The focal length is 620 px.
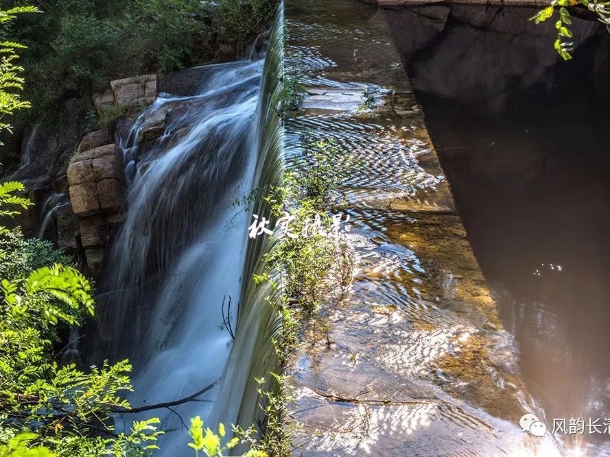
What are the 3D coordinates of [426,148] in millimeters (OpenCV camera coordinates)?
(960, -635, 4884)

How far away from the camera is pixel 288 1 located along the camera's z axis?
9.02 metres

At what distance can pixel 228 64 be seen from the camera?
10270mm

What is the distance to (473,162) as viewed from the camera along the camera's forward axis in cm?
586

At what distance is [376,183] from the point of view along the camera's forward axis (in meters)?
4.34

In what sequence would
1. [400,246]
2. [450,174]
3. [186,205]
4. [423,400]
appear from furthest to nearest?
[186,205]
[450,174]
[400,246]
[423,400]

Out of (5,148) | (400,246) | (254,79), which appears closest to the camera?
(400,246)

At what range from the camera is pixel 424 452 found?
7.70 feet

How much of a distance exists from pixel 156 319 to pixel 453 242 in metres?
4.23

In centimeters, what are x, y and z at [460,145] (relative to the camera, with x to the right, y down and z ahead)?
(155, -82, 614)

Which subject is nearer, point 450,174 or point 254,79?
point 450,174

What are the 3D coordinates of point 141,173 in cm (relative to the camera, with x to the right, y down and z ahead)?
(-222, -74, 834)

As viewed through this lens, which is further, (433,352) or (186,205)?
(186,205)

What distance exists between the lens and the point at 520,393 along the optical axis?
267 cm

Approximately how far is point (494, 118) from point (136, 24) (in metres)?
8.01

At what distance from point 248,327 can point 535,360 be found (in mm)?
1756

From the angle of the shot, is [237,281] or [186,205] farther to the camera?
[186,205]

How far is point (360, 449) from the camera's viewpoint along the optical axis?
238cm

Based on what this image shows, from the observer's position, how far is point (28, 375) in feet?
10.7

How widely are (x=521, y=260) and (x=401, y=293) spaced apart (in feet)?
5.66

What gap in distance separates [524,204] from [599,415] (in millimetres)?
2278

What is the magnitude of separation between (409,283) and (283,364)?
36.1 inches

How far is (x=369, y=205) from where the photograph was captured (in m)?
4.05
